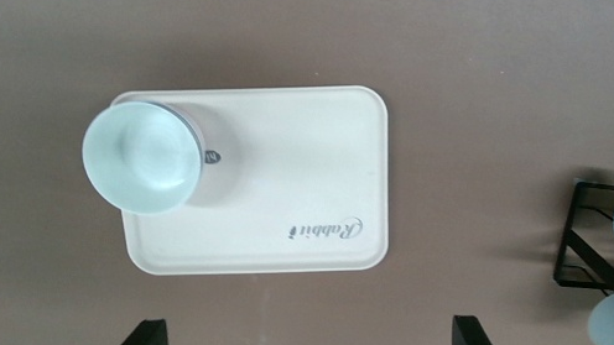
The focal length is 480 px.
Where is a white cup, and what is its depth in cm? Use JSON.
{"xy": [141, 156], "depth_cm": 52.2}
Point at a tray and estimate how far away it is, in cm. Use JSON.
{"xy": [302, 165], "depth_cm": 54.4}
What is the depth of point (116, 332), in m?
0.60
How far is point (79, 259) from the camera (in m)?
0.57
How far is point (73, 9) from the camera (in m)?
0.50
